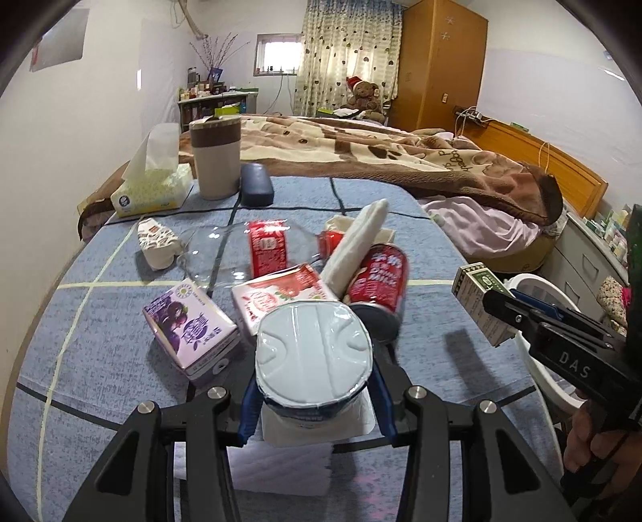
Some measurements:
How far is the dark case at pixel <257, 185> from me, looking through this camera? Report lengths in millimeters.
360 millimeters
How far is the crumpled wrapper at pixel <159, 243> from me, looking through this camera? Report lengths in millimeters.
226 millimeters
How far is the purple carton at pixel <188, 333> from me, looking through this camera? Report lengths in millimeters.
149 millimeters
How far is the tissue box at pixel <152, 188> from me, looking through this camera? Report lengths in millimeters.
302 millimeters
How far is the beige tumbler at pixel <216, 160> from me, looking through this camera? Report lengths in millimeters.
322 millimeters
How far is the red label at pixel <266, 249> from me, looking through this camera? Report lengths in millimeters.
199 millimeters
